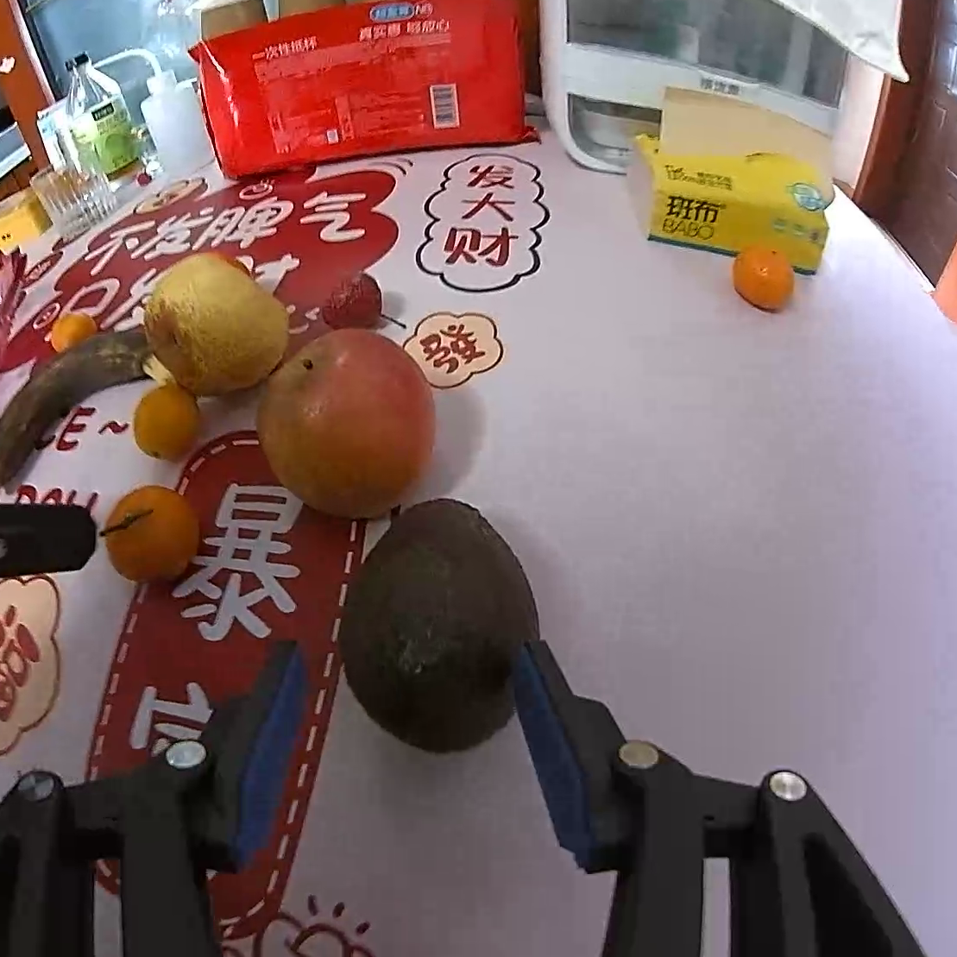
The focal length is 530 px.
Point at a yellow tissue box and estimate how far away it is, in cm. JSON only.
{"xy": [733, 203], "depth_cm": 24.4}
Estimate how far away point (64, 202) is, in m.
0.41
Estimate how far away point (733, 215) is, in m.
0.25
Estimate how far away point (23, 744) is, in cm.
16.9
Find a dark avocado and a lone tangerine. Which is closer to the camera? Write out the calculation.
Dark avocado: at (439, 626), depth ≈ 13.0 cm
Lone tangerine: at (763, 278), depth ≈ 23.4 cm
Depths: 13.0 < 23.4
Closer to the camera: dark avocado
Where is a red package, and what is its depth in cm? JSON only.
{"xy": [366, 99], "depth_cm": 34.7}
